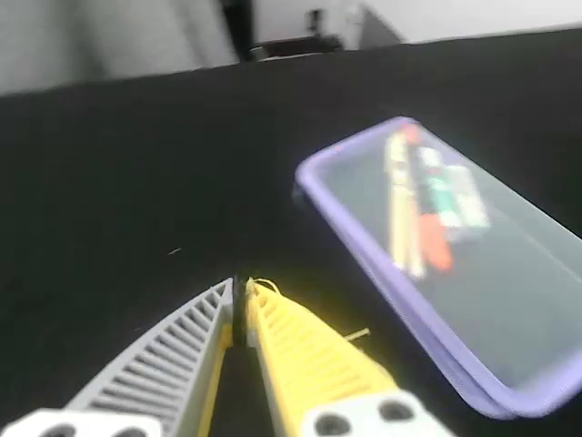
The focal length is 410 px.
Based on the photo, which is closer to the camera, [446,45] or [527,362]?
[527,362]

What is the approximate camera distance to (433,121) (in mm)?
385

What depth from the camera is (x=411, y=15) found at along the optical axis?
3.814ft

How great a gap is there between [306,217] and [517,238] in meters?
0.15

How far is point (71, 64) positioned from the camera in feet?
1.81

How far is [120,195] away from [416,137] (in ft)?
0.83

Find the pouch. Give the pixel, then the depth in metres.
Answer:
(509, 319), 0.261 metres

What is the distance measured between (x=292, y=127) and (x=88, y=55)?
34.7 cm

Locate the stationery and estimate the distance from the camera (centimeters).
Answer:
(427, 208), 31.7 centimeters

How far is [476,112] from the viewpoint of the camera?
0.39m

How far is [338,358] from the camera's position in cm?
9.1

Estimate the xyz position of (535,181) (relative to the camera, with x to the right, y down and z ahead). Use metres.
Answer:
(0.208, -0.025, 0.337)

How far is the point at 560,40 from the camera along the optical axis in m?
0.48

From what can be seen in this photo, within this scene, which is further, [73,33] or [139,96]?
[73,33]

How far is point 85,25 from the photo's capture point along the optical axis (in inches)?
20.82

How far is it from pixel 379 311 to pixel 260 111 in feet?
0.72

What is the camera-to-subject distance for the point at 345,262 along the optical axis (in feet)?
0.94

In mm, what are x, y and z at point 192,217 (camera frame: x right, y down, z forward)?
(-65, 3, 309)

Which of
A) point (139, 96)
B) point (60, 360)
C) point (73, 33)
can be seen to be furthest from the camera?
point (73, 33)
